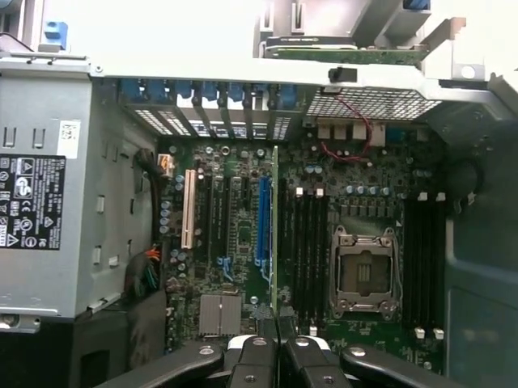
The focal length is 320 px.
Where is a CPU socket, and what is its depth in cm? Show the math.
Location: (362, 262)
Endpoints: (363, 236), (363, 311)
Apparent span = 311 - 236 = 75 px
Physical span ≈ 8.2 cm
Distance = focal length * physical span / apparent span = 320 * 8.2 / 75 = 35.0 cm
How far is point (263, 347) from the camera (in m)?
0.095
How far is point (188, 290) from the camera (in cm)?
35.3
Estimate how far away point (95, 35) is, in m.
0.389
